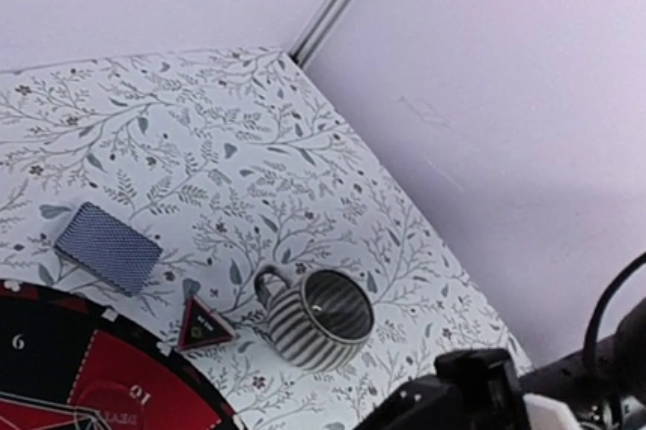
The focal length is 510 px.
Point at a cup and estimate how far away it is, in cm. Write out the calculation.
Pixel: (321, 313)
Endpoints: (267, 316), (372, 323)
Size in the image = sqrt((372 - 267)^2 + (323 - 316)^2) = 105 px
Actual size ≈ 10.5 cm
Distance = focal length * actual size / size in the image = 510 * 10.5 / 105 = 51.0 cm
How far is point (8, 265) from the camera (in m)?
0.417
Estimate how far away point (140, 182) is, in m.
0.548
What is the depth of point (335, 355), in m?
0.481
